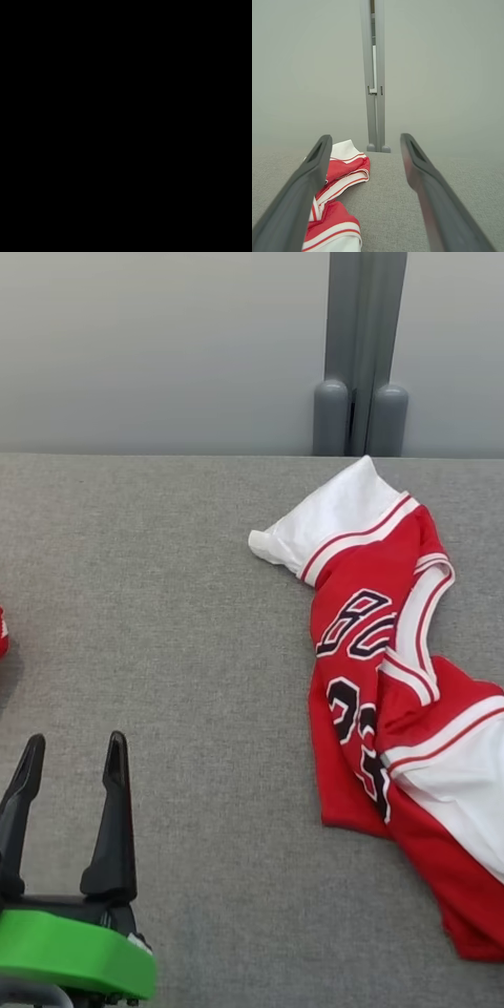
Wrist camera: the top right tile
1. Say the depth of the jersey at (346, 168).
approx. 34.3cm
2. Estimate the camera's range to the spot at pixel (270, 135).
approx. 89.3cm
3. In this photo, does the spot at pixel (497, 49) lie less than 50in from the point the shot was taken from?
yes
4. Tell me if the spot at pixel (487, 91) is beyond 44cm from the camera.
yes
